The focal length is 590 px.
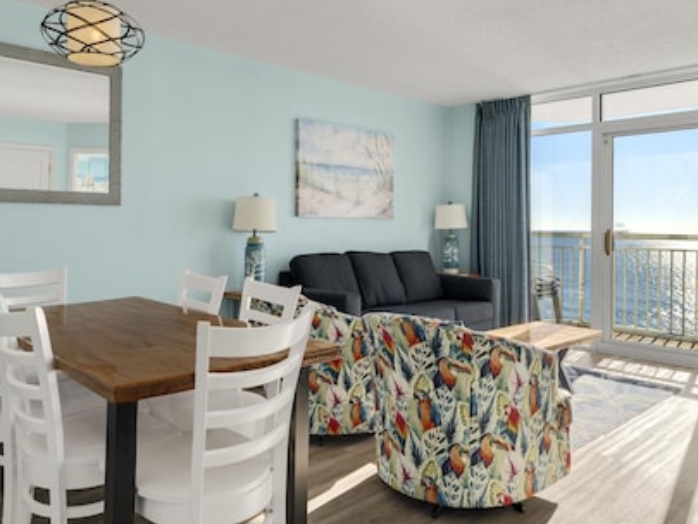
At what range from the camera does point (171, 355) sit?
1810mm

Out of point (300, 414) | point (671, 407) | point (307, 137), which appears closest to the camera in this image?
point (300, 414)

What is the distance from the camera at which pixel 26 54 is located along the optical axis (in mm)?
3326

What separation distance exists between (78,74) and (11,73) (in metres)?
0.39

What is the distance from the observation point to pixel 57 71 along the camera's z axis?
349cm

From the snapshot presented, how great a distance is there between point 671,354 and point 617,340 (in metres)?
0.45

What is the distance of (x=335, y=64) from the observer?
15.4 ft

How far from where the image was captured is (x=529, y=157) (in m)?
5.81

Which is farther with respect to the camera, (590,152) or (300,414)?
(590,152)

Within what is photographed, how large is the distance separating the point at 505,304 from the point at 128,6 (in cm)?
431

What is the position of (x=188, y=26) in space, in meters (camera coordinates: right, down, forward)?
(-1.07, -1.57, 3.76)

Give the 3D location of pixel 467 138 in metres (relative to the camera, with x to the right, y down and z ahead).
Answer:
(1.27, -1.33, 6.31)

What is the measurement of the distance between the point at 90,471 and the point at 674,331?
5131 mm

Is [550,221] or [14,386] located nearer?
[14,386]

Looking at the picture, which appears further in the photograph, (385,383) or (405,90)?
(405,90)

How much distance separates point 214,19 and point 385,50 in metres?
1.32

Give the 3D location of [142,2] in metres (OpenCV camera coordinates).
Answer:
(-1.23, -1.54, 3.32)

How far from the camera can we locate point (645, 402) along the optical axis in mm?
4123

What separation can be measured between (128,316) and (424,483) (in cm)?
142

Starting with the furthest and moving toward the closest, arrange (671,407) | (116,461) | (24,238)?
(671,407) > (24,238) > (116,461)

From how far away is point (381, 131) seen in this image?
571 cm

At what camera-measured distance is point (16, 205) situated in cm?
337

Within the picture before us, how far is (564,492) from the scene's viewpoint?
2.74 m
